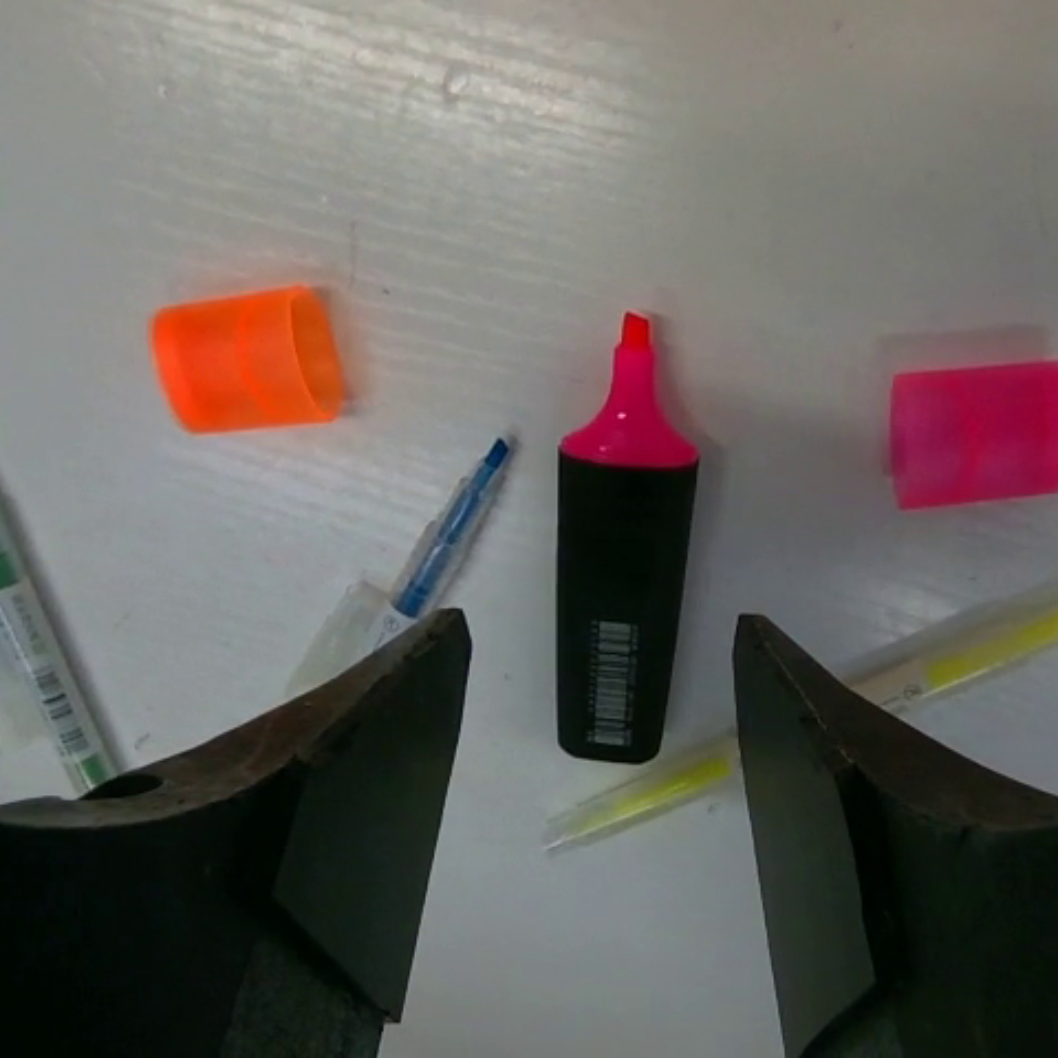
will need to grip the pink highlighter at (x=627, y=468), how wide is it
about 2.6 cm
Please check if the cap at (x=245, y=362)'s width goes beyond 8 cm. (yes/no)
no
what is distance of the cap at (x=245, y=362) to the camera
about 16.6 cm
